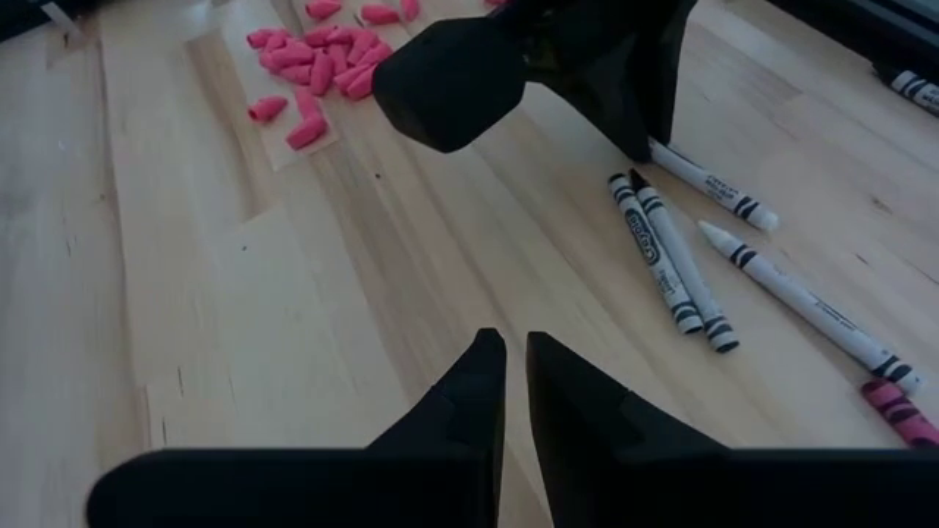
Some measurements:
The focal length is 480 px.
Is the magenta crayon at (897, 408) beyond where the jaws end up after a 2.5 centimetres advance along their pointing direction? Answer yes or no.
yes
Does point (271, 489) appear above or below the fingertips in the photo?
below
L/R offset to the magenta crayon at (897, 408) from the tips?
right by 13 centimetres
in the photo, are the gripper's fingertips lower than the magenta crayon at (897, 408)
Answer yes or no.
no
